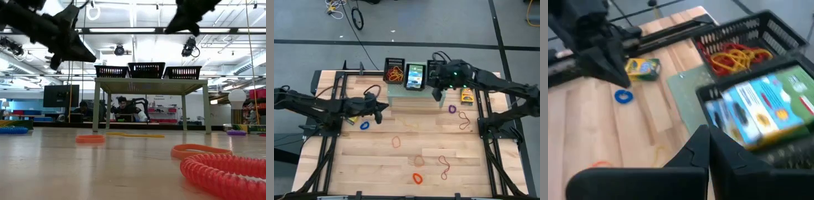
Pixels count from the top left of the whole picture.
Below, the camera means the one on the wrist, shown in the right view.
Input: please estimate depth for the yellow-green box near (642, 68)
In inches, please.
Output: 21.8 in
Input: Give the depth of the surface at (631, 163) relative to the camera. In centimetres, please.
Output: 41.1 cm
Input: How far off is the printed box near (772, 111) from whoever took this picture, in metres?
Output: 0.196 m
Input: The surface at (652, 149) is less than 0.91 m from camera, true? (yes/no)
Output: yes
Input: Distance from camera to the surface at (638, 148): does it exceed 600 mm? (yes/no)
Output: no
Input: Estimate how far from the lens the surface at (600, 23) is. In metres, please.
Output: 0.303 m
